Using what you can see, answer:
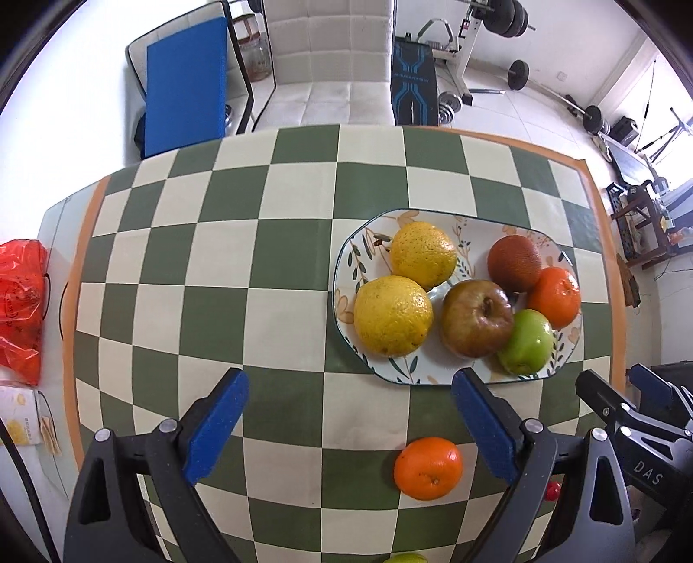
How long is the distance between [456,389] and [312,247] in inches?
7.42

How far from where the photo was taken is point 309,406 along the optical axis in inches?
8.77

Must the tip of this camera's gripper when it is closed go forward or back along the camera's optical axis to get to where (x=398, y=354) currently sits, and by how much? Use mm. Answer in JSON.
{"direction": "forward", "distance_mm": 53}

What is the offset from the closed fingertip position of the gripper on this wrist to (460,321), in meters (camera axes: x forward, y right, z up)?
(0.049, 0.081, 0.015)

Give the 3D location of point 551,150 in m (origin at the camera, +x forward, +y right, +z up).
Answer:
(0.290, 0.329, 0.233)

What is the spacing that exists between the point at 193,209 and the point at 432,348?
298 millimetres

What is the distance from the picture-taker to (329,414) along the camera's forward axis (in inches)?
8.71

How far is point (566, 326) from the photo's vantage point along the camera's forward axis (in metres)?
0.195

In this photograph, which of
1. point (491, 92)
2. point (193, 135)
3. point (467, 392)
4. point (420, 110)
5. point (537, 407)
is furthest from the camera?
point (491, 92)

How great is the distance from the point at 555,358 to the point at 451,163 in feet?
0.816

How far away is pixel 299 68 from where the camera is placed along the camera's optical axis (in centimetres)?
62.3

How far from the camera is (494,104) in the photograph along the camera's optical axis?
47.49 inches

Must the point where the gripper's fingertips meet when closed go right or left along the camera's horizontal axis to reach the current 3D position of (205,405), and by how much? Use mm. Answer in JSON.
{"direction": "left", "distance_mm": 52}

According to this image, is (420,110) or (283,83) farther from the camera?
(420,110)

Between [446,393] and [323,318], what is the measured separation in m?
0.135

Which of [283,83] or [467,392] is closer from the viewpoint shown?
[467,392]

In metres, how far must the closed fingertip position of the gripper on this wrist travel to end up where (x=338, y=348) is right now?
0.104

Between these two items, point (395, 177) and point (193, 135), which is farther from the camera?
point (193, 135)

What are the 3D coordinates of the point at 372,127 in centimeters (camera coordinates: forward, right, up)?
(28.3, 2.9, 20.8)

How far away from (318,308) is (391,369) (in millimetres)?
85

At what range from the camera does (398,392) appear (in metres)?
0.225

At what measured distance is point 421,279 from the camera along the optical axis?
19.8 centimetres

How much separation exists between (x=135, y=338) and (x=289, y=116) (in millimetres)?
711

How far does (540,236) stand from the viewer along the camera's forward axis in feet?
0.746

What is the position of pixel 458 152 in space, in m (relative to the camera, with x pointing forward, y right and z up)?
(0.276, 0.137, 0.177)

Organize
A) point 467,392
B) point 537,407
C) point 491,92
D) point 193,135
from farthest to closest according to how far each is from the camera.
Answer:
point 491,92
point 193,135
point 537,407
point 467,392

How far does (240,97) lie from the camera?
2.212 ft
